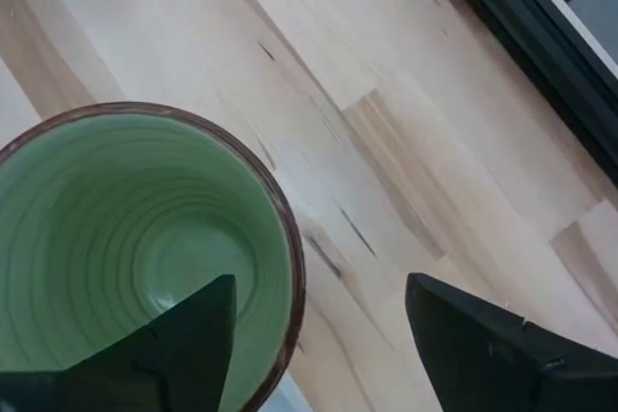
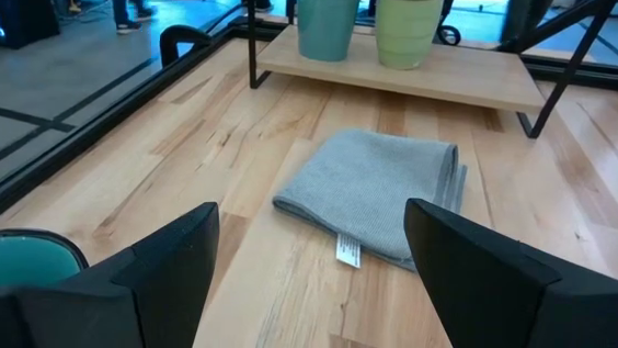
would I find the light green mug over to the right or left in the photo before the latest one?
Left
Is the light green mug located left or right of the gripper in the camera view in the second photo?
Right
